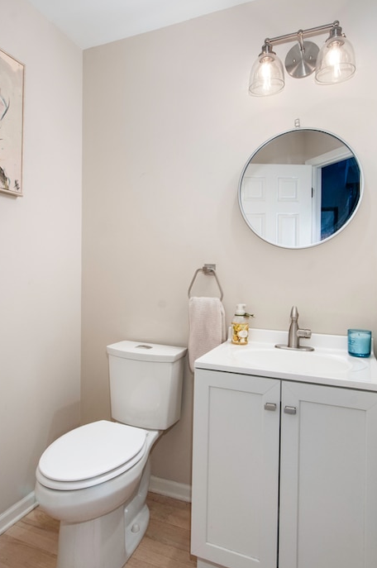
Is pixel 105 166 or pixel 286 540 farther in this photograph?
pixel 105 166

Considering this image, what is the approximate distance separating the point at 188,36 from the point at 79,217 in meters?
1.14

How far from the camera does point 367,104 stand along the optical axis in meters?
1.58

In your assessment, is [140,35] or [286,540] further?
[140,35]

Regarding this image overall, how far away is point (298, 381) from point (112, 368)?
3.14ft

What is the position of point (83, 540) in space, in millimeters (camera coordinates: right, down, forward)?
(-392, 947, 1380)

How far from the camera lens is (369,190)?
1.60m

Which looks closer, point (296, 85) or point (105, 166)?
point (296, 85)

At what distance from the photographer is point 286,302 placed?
5.69ft

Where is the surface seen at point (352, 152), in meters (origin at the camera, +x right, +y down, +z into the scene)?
(0.70, -0.57, 1.60)

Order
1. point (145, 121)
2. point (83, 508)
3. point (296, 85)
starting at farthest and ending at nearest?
point (145, 121) → point (296, 85) → point (83, 508)

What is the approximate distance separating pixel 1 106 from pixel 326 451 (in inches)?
74.3

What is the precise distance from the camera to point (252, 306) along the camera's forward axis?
5.90 feet

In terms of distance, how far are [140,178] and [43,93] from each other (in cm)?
66

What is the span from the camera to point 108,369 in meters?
2.08

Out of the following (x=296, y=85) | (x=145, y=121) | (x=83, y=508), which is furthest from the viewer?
(x=145, y=121)

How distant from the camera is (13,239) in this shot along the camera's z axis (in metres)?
1.70

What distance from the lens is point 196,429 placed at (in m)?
1.42

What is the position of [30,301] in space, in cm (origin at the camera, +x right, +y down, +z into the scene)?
(-79, 9, 182)

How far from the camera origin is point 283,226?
173 centimetres

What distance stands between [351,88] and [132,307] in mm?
1488

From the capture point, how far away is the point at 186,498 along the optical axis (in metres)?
1.97

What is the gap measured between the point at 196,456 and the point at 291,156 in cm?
135
